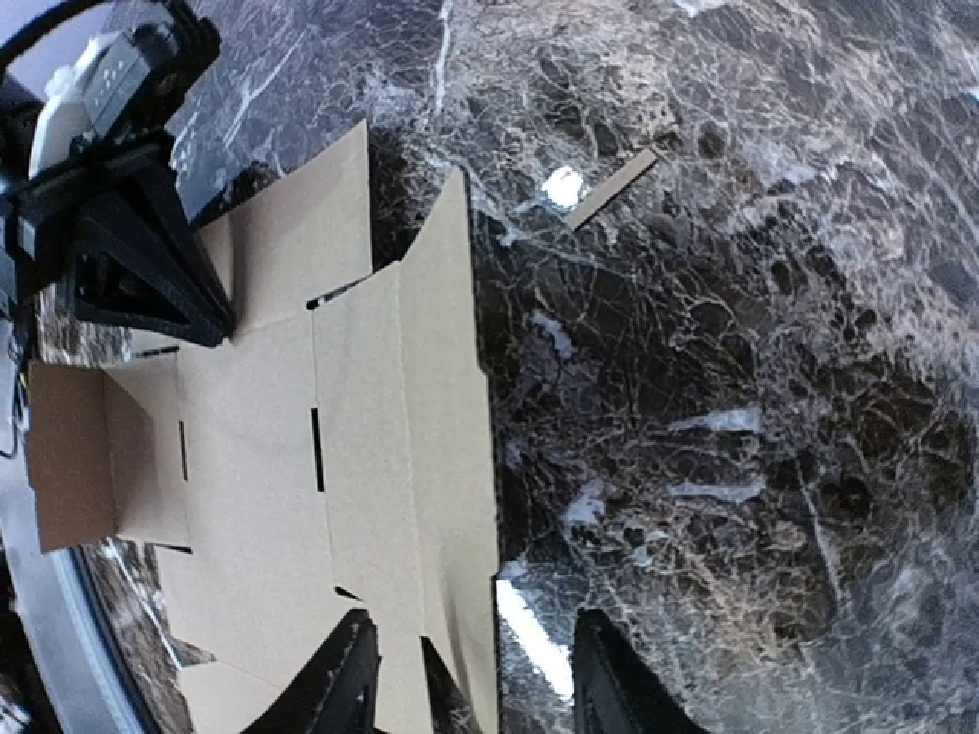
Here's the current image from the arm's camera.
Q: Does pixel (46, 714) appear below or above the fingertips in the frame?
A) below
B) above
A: A
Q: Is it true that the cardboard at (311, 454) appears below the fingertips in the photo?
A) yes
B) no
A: B
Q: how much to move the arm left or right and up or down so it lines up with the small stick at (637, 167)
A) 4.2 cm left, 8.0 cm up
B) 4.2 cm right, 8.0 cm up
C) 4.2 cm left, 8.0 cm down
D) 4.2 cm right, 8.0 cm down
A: B
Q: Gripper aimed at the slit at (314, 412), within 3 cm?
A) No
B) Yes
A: A
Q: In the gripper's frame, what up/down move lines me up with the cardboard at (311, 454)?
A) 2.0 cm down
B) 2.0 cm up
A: A
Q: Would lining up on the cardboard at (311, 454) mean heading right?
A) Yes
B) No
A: B
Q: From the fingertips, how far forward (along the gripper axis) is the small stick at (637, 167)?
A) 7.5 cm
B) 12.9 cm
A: A
